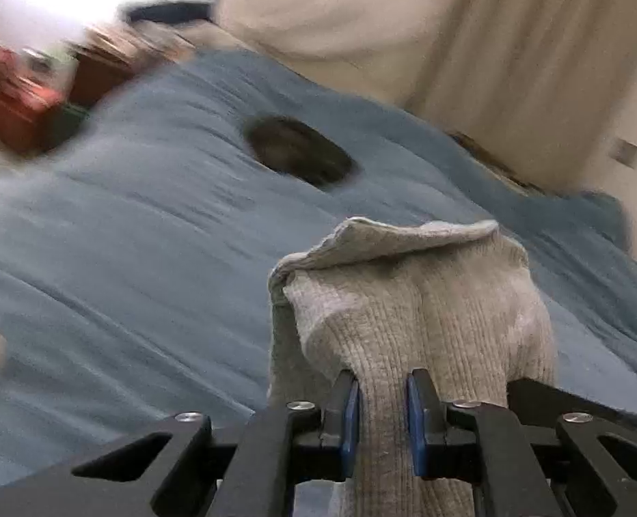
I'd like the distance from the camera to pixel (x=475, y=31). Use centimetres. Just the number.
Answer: 170.3
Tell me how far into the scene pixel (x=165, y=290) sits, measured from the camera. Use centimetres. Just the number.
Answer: 51.3
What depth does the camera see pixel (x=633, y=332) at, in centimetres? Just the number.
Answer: 109.2
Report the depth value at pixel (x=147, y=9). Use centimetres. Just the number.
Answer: 173.8
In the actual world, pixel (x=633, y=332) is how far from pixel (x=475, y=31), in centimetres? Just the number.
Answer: 122.9
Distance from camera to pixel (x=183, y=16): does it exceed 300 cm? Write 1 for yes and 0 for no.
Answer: 0
